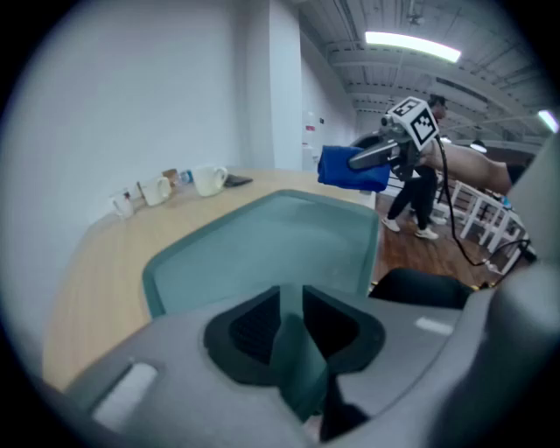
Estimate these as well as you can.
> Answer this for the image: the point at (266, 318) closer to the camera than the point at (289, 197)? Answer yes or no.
Yes
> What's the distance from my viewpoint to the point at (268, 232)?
Roughly 211 millimetres from the viewpoint.
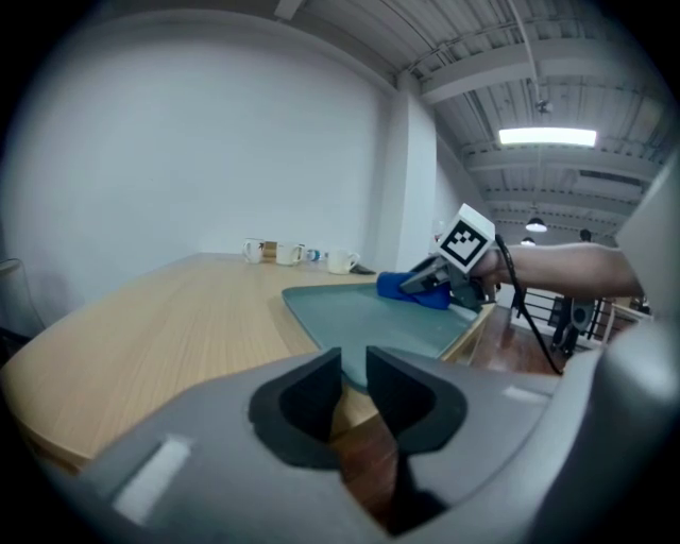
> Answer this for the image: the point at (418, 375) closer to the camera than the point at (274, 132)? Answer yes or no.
Yes
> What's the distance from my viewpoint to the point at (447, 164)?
Roughly 1899 millimetres from the viewpoint.
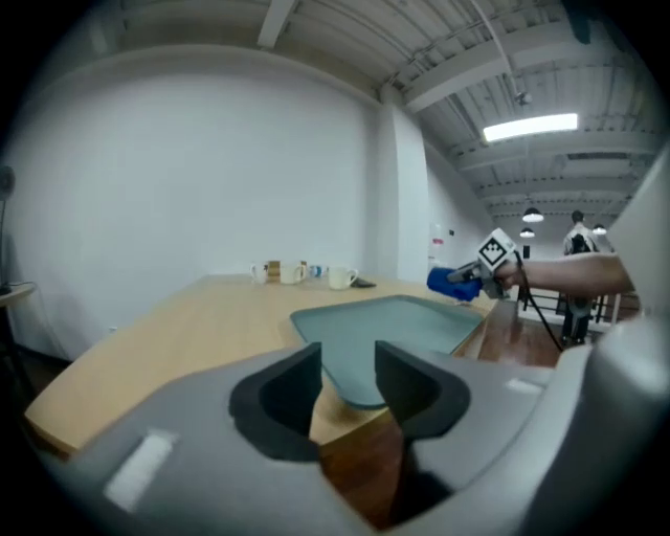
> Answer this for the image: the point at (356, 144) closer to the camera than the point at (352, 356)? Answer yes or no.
No
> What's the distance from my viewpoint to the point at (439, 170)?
Roughly 1984 millimetres from the viewpoint.
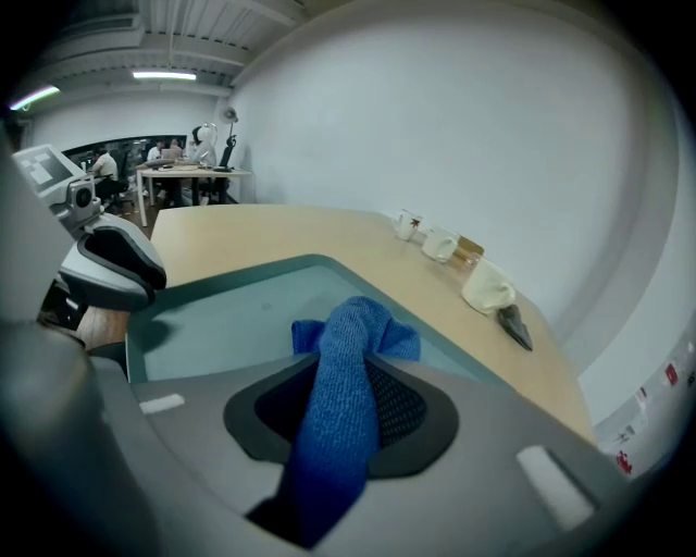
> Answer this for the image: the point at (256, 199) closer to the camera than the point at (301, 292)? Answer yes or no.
No
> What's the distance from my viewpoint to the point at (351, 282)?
Roughly 227 millimetres from the viewpoint.
